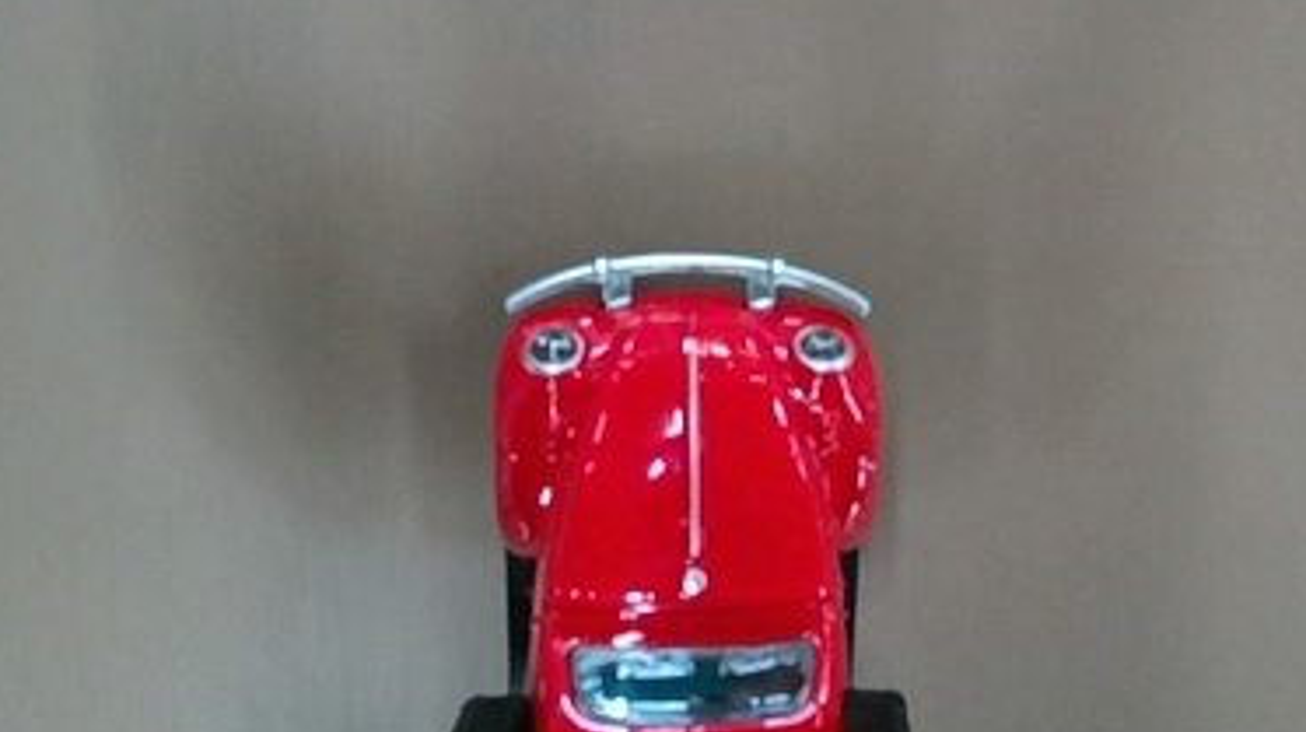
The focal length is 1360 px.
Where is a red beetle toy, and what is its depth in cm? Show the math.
Position in the image: (684, 425)
Edge pixels: (526, 665), (849, 665)
Size in the image = 849 - 526 = 323 px
Physical size ~ 3.5 cm
Depth = focal length * physical size / size in the image = 1360 * 3.5 / 323 = 14.7 cm
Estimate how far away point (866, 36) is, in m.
0.163
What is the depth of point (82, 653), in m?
0.161
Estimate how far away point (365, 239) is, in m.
0.158
